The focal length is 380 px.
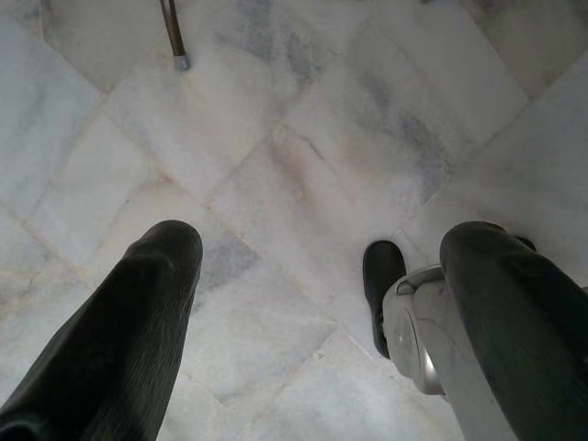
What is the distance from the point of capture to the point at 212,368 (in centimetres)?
62.8

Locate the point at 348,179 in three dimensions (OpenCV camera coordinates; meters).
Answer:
(0.081, -0.066, 0.605)

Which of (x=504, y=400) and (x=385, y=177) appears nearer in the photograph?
(x=504, y=400)

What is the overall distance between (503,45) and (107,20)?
66.0cm

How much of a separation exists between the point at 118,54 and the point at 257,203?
354 mm

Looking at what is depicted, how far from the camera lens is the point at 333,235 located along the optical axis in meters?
0.608

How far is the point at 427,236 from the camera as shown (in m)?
0.595

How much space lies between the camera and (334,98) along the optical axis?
0.606m

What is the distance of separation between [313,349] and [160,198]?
0.359m

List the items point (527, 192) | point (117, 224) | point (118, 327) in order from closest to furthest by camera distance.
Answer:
point (118, 327), point (527, 192), point (117, 224)

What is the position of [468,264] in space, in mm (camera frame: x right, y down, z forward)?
(40, 10, 88)

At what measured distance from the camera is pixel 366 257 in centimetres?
59.3

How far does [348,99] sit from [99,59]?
0.434m

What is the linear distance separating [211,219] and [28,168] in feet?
1.136

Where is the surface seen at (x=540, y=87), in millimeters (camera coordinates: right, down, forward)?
(379, -208, 580)

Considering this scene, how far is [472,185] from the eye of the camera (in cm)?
58.9

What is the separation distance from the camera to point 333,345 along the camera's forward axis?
609 millimetres

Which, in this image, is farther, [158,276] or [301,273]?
[301,273]

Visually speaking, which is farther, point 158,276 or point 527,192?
point 527,192

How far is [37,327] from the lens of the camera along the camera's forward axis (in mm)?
654

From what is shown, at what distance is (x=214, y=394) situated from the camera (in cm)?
62.8

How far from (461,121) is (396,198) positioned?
0.159 metres

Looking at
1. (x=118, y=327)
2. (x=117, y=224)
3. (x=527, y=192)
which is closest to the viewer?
(x=118, y=327)
